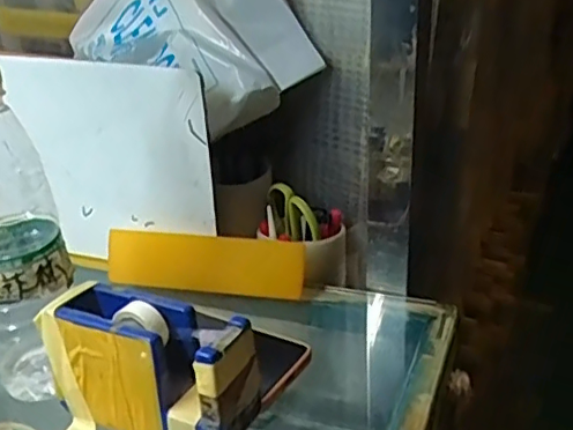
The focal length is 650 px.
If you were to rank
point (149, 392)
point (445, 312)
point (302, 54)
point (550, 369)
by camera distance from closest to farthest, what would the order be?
point (149, 392) < point (445, 312) < point (302, 54) < point (550, 369)

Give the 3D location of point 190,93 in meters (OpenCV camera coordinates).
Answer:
(-0.079, -0.100, 0.535)

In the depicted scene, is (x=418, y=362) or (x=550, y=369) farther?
(x=550, y=369)

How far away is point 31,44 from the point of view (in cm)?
78.8

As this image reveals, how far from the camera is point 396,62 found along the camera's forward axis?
508 millimetres

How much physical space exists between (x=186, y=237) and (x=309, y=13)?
23.5 centimetres

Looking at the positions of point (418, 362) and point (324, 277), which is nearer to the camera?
point (418, 362)

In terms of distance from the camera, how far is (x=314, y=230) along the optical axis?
60.1cm

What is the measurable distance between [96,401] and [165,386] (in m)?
0.060

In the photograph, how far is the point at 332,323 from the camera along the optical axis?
587 mm

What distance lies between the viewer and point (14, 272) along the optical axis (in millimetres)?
410

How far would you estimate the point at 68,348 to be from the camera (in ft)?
1.332

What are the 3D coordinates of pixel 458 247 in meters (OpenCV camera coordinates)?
(0.171, 0.033, 0.654)

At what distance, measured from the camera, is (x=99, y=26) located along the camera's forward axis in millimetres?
659

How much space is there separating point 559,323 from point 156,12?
117.8 centimetres

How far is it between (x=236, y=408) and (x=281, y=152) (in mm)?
346

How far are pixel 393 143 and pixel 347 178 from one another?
0.120m

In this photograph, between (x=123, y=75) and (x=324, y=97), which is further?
(x=324, y=97)

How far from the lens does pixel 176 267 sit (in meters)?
0.596

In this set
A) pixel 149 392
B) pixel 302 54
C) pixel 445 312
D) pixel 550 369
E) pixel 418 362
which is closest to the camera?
pixel 149 392

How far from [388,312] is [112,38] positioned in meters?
0.378

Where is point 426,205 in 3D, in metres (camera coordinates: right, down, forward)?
(0.125, -0.009, 0.583)

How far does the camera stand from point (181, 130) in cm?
55.5
